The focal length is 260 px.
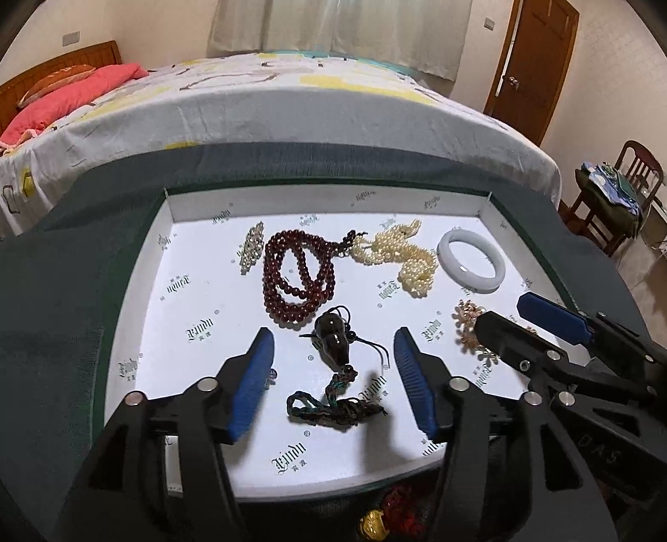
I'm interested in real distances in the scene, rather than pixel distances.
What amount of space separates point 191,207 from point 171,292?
8.0 cm

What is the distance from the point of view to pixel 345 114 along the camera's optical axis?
36.5 cm

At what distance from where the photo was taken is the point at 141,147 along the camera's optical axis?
0.339 m

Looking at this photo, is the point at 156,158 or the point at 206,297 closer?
the point at 206,297

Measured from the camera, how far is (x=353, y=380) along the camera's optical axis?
0.420 feet

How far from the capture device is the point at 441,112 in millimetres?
368

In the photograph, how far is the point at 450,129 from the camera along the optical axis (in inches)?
15.12

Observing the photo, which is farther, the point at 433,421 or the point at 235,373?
the point at 235,373

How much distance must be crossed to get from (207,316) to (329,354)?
0.080 metres

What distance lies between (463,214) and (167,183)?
0.346m

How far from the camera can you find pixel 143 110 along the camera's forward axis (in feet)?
1.020

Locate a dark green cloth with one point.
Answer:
[57, 300]

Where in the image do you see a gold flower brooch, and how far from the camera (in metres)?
[467,319], 0.169 metres

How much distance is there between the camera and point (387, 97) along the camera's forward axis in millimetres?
356

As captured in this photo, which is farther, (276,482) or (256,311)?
(256,311)

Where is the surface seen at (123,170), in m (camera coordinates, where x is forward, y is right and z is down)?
(0.286, -0.324, -0.153)

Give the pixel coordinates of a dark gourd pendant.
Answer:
(332,342)

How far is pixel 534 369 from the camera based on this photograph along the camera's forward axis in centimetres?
8.0

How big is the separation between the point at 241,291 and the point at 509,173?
552 mm

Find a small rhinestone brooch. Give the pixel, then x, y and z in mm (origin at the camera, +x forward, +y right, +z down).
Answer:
(252, 252), at (185, -59, -14)

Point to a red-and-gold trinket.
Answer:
[386, 517]

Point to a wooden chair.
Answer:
[622, 164]

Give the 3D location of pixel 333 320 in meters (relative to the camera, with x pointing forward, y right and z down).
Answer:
(0.146, 0.000, 0.028)
